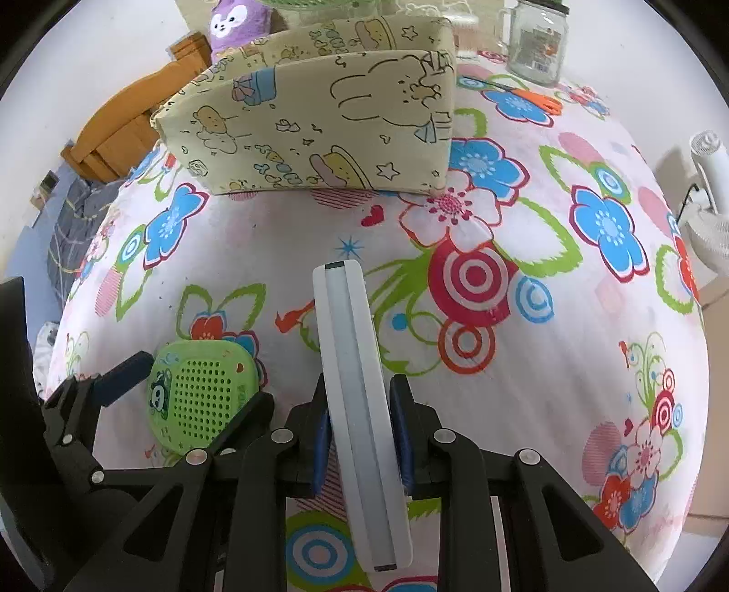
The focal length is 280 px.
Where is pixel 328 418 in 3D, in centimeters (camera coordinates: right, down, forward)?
(-1.1, 3.6, 8.9)

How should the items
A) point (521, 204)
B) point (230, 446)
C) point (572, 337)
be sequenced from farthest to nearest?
1. point (521, 204)
2. point (572, 337)
3. point (230, 446)

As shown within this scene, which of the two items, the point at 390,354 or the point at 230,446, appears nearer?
the point at 230,446

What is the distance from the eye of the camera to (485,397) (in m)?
0.121

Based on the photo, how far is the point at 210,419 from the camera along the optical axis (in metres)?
0.130

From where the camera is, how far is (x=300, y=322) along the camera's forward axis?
151 millimetres

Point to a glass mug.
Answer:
[538, 40]

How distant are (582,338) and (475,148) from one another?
159 millimetres

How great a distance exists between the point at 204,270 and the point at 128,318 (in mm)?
95

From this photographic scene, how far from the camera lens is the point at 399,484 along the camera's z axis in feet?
0.244

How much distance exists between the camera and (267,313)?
0.511 ft

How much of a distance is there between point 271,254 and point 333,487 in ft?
0.463

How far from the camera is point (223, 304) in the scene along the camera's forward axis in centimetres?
16.4

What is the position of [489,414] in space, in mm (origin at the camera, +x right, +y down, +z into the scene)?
(61, 49, 118)

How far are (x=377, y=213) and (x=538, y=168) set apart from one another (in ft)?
0.451

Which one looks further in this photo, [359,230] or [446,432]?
[359,230]

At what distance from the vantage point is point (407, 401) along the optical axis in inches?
3.62

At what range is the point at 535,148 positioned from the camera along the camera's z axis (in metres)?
0.174
